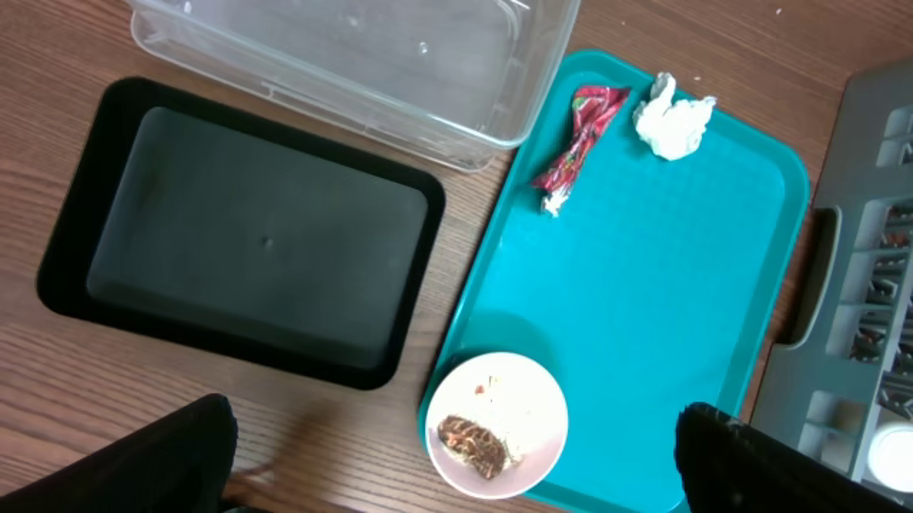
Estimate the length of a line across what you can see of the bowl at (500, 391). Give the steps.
Actual size ≈ 12.1 cm
Edges: (425, 426), (567, 426)
Apparent size = 567 - 425 = 142 px
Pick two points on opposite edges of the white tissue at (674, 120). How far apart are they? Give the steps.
Actual size ≈ 6.6 cm
Edges: (641, 102), (701, 135)
Apparent size = √((701 - 641)² + (135 - 102)²) = 68 px
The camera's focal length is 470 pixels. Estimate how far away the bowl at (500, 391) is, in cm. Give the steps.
Distance = focal length × actual size / apparent size = 470 × 12.1 / 142 = 40.0 cm
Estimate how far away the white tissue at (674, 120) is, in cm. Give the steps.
Distance = focal length × actual size / apparent size = 470 × 6.6 / 68 = 45.6 cm
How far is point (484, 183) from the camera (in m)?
0.43
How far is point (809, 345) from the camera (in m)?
0.45
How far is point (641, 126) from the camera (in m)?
0.43
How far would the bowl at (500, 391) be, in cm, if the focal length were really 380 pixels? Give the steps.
Distance = focal length × actual size / apparent size = 380 × 12.1 / 142 = 32.4 cm
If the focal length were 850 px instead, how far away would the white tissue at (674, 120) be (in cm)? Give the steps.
Distance = focal length × actual size / apparent size = 850 × 6.6 / 68 = 82.5 cm
